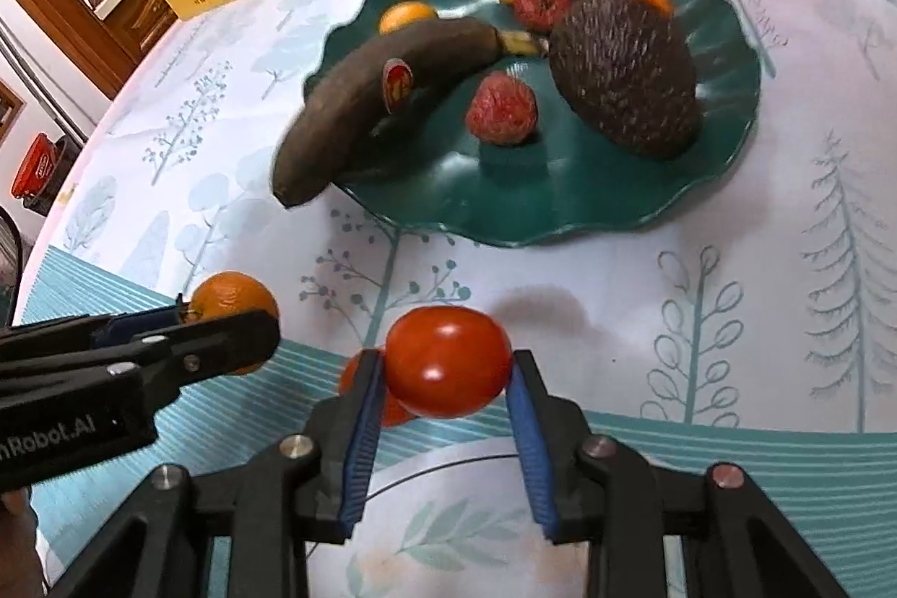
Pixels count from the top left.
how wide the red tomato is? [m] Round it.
0.03m
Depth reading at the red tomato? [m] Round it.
0.11m
